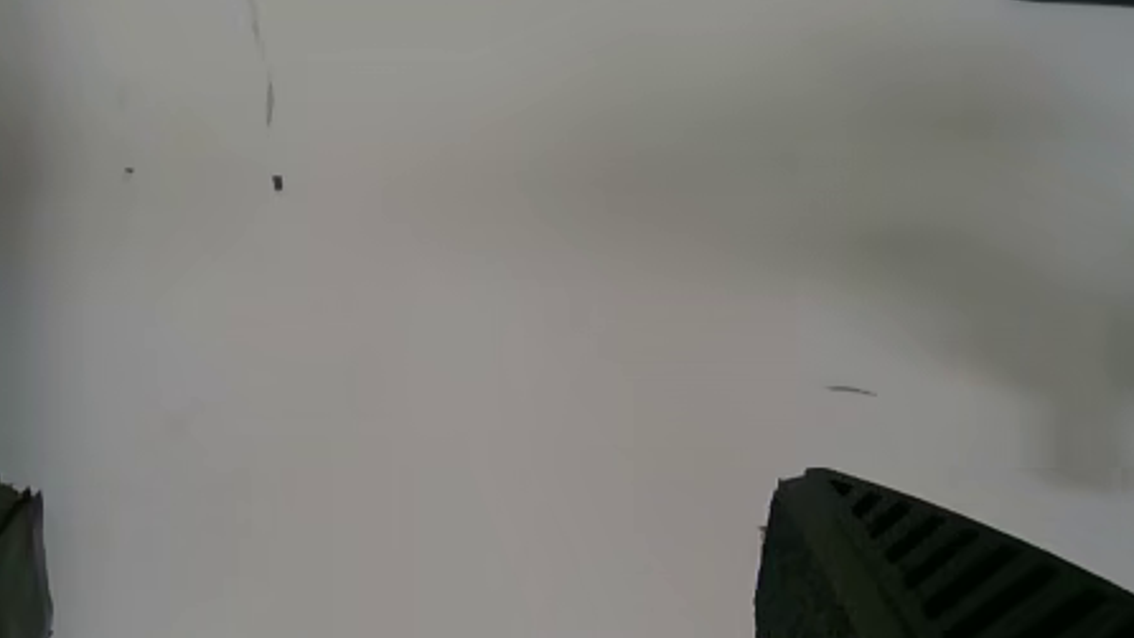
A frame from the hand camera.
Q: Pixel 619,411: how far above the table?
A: 0.0 inches
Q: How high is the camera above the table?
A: 15.0 inches
